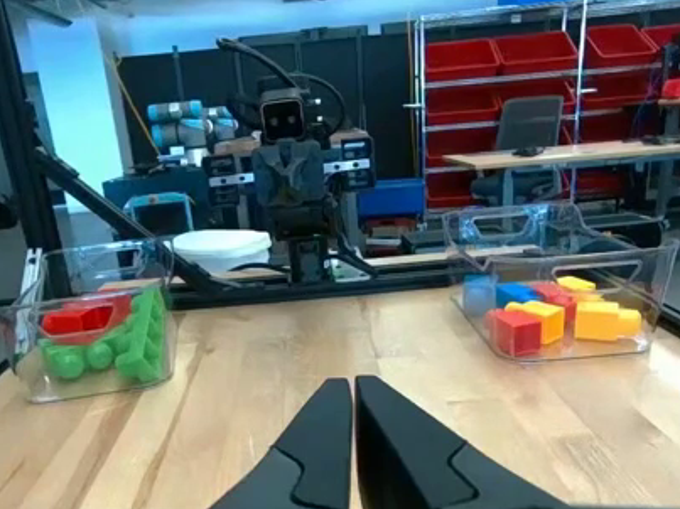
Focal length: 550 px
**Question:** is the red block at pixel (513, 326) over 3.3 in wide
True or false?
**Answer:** False

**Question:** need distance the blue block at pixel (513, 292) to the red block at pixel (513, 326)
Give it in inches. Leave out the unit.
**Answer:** 1.5

